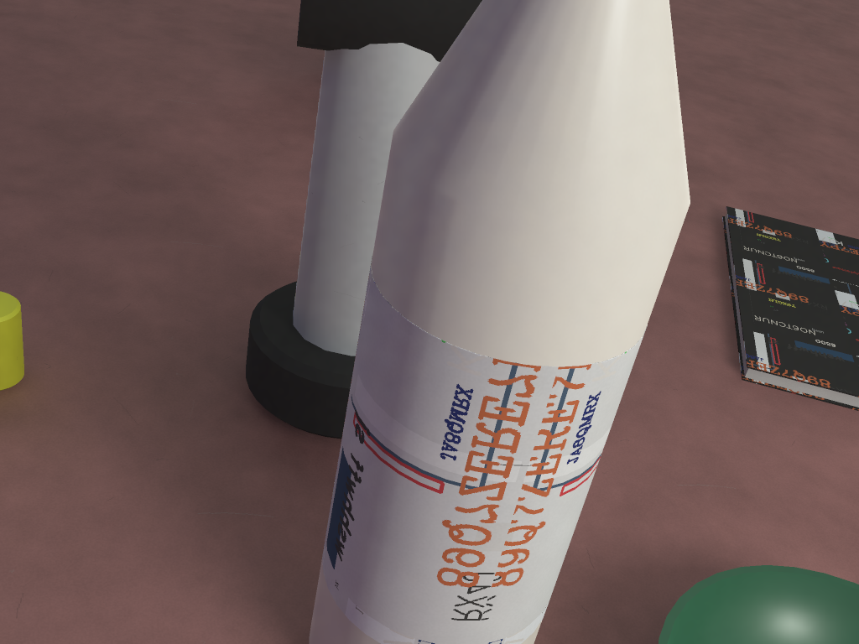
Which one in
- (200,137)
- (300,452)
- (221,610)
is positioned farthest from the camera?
(200,137)

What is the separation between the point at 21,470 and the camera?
1.241 feet

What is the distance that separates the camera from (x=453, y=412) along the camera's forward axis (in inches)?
9.49

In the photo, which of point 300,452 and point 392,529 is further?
point 300,452

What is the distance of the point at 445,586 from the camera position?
27.1cm

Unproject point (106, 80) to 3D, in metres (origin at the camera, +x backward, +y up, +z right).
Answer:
(-0.727, 0.182, -0.242)

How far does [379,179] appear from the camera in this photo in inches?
14.84

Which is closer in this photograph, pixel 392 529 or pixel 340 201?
pixel 392 529

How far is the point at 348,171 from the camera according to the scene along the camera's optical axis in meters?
0.377

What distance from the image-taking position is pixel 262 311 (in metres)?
0.439

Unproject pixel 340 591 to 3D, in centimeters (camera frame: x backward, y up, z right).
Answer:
(-29.6, -8.2, -2.7)

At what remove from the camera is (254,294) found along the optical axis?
514 millimetres

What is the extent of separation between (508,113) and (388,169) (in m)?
0.041

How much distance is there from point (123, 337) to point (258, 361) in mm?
81

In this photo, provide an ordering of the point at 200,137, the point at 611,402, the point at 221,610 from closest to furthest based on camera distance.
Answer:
1. the point at 611,402
2. the point at 221,610
3. the point at 200,137

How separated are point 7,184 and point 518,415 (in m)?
0.437

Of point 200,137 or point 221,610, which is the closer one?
point 221,610

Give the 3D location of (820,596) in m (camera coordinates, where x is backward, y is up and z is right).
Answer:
(-0.361, -0.102, 0.146)

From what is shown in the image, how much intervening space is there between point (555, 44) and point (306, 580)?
22.8cm

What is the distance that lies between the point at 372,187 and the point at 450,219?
166 millimetres

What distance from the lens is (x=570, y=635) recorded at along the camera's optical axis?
0.358m

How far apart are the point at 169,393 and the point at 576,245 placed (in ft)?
0.886

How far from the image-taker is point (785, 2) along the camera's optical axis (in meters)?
1.453
